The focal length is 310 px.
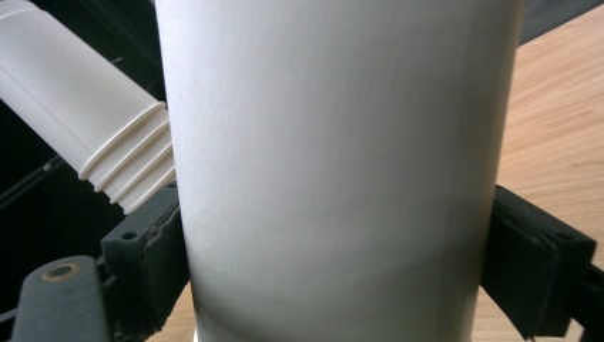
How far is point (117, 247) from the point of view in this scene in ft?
0.20

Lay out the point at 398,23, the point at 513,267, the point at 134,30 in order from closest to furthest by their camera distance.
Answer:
the point at 398,23
the point at 513,267
the point at 134,30

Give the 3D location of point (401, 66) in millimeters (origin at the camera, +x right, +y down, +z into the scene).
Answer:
(16, -16, 48)

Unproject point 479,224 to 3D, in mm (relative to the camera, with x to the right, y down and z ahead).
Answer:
(37, 11, 64)

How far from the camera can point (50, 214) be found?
116.2 centimetres

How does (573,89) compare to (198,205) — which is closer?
(198,205)

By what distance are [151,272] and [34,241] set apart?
1434 millimetres

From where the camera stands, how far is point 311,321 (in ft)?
0.20

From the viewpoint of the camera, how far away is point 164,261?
0.231 feet

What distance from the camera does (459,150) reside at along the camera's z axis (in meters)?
0.06

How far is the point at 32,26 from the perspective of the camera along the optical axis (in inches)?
8.23

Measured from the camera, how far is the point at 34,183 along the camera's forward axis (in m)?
1.13

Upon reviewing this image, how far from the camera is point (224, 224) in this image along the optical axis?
0.06 metres

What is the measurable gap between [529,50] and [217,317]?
463 millimetres

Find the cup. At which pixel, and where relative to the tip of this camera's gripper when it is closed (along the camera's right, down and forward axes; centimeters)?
[335,156], offset (-0.3, -0.9, -6.0)

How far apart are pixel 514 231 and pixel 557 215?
197 mm

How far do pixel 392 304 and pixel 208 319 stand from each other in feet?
0.14

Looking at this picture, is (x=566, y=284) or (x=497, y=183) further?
(x=497, y=183)
